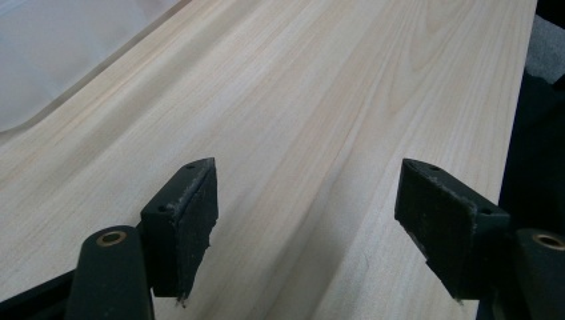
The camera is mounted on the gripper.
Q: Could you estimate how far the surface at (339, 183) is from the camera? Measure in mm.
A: About 139 mm.
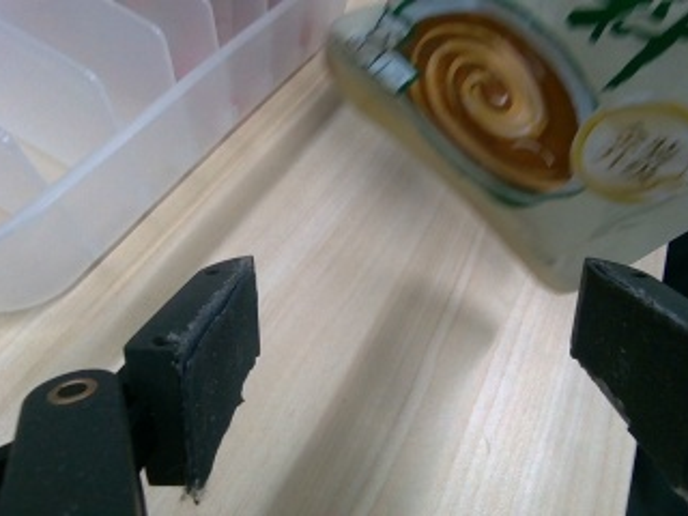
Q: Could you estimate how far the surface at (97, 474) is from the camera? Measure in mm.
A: About 52 mm.
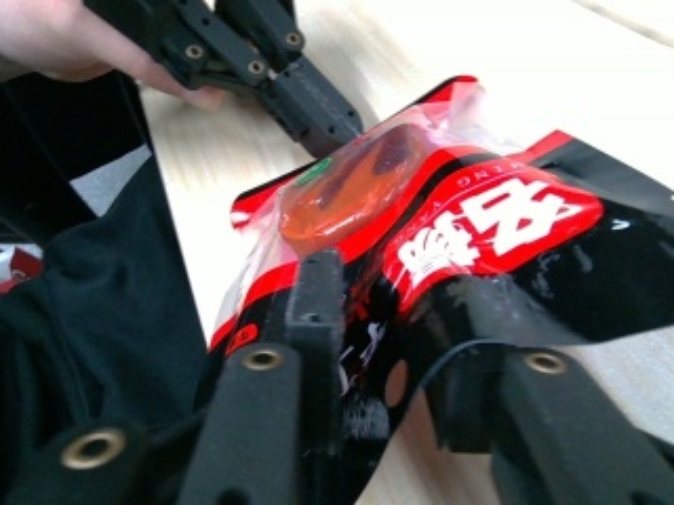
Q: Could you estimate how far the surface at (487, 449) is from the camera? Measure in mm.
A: About 74 mm.
